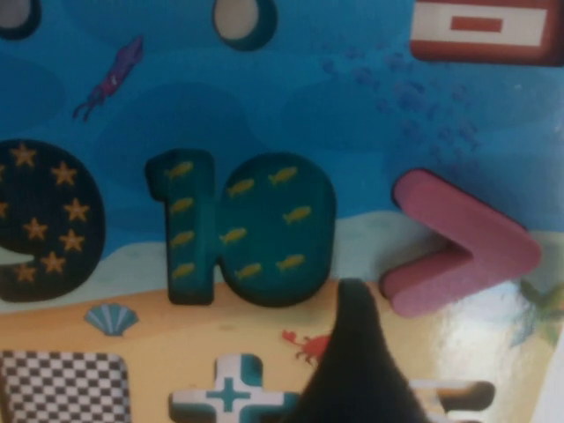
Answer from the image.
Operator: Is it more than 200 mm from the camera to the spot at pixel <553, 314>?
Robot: no
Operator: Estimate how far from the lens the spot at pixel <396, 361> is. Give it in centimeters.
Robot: 8.0 cm
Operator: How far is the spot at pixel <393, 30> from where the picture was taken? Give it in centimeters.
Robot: 10.7 cm
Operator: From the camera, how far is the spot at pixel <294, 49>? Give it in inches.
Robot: 4.3 in
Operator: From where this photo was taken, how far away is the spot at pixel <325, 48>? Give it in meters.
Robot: 0.108 m
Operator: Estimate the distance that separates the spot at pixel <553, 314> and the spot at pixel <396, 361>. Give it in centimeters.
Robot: 7.3 cm
